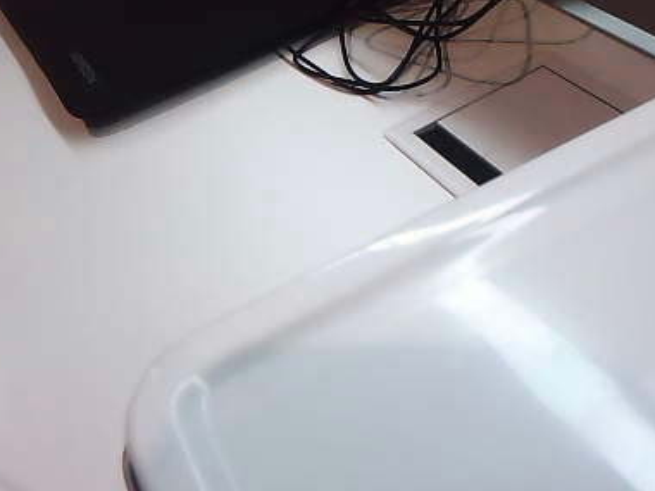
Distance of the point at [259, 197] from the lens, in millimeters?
Estimated at 426 millimeters.

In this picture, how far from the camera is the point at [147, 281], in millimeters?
398 millimeters.

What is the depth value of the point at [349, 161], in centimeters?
I'd say 43.3 centimeters.

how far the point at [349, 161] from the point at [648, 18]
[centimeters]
About 18.2 centimeters.

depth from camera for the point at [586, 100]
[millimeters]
Approximately 430 millimeters.

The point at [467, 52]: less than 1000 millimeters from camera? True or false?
true

